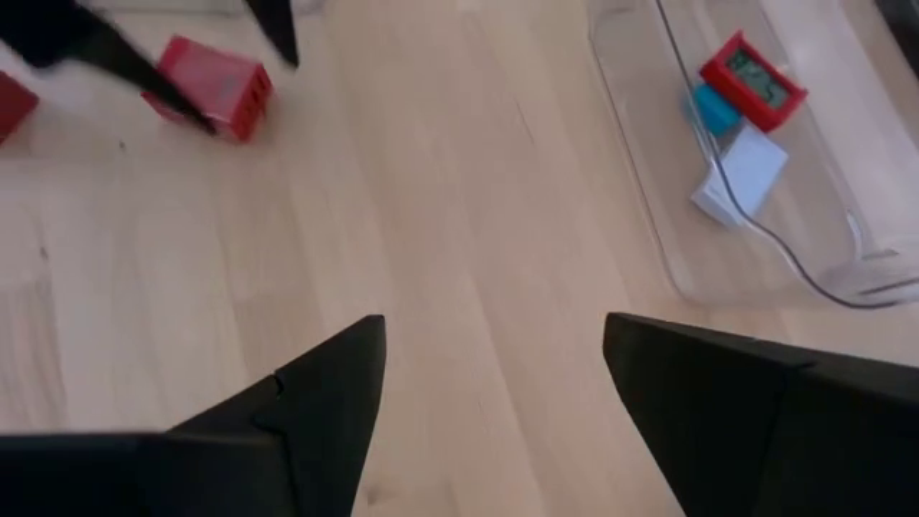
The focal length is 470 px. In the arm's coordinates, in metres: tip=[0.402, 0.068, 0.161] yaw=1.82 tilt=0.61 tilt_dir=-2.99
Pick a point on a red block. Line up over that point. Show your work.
Red block: pixel (221, 79)
Spot straight below the gripper: (455, 361)
Error right in the picture ≈ -0.143 m
Error up in the picture ≈ 0.160 m
Picture right, in the arm's axes = (cos(yaw), sin(yaw)) = (cos(1.82), sin(1.82)) = (-0.247, 0.969)
Picture up, in the arm's axes = (-sin(yaw), cos(yaw)) = (-0.969, -0.247)
Move = error right · picture right + error up · picture up = -0.143 · (-0.247, 0.969) + 0.160 · (-0.969, -0.247) = (-0.120, -0.178) m
Target = tip + move = (0.402, 0.068) + (-0.120, -0.178) = (0.282, -0.110) m
Length of the move = √((-0.120)² + (-0.178)²) = 0.215 m
Lined up to begin with (within 0.02 m)? 0.215 ≥ 0.02, so no
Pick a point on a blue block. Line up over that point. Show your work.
Blue block: pixel (720, 114)
Spot straight below the gripper: (455, 361)
Error right in the picture ≈ 0.179 m
Error up in the picture ≈ 0.165 m
Picture right, in the arm's axes = (cos(yaw), sin(yaw)) = (cos(1.82), sin(1.82)) = (-0.247, 0.969)
Picture up, in the arm's axes = (-sin(yaw), cos(yaw)) = (-0.969, -0.247)
Move = error right · picture right + error up · picture up = 0.179 · (-0.247, 0.969) + 0.165 · (-0.969, -0.247) = (-0.204, 0.133) m
Target = tip + move = (0.402, 0.068) + (-0.204, 0.133) = (0.198, 0.201) m
Length of the move = √((-0.204)² + 0.133²) = 0.244 m
Lined up to begin with (within 0.02 m)? 0.244 ≥ 0.02, so no
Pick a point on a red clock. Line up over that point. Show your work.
Red clock: pixel (738, 72)
Spot straight below the gripper: (455, 361)
Error right in the picture ≈ 0.183 m
Error up in the picture ≈ 0.185 m
Picture right, in the arm's axes = (cos(yaw), sin(yaw)) = (cos(1.82), sin(1.82)) = (-0.247, 0.969)
Picture up, in the arm's axes = (-sin(yaw), cos(yaw)) = (-0.969, -0.247)
Move = error right · picture right + error up · picture up = 0.183 · (-0.247, 0.969) + 0.185 · (-0.969, -0.247) = (-0.224, 0.132) m
Target = tip + move = (0.402, 0.068) + (-0.224, 0.132) = (0.178, 0.200) m
Length of the move = √((-0.224)² + 0.132²) = 0.260 m
Lined up to begin with (within 0.02 m)? 0.260 ≥ 0.02, so no
